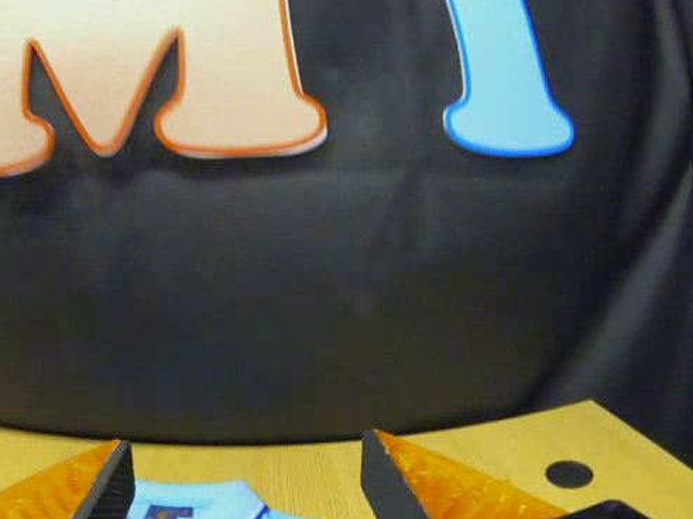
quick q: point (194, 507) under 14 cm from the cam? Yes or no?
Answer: No.
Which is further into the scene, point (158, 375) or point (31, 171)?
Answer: Point (158, 375).
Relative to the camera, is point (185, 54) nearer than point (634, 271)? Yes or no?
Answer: Yes.
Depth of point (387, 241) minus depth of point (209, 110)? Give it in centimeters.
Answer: 6.5 cm.
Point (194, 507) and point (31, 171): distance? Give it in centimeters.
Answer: 36.1 cm.
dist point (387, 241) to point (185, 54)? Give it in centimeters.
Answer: 26.1 cm.
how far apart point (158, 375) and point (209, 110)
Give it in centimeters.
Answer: 27.8 cm.
